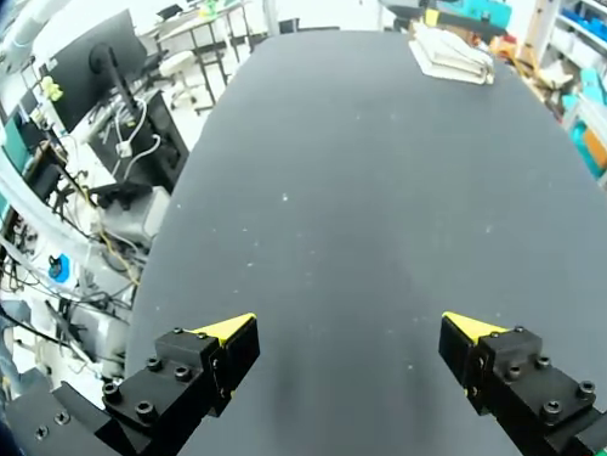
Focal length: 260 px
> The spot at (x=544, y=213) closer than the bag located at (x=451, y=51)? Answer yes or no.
Yes.
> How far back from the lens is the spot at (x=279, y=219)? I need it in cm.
Approx. 26.1 cm.
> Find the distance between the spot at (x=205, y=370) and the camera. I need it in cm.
Approx. 7.0 cm.
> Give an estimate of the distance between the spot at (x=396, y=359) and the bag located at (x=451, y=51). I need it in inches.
Approx. 21.3 in.
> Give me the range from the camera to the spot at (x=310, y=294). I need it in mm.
Approx. 217 mm.
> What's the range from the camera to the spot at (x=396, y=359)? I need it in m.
Approx. 0.178 m.
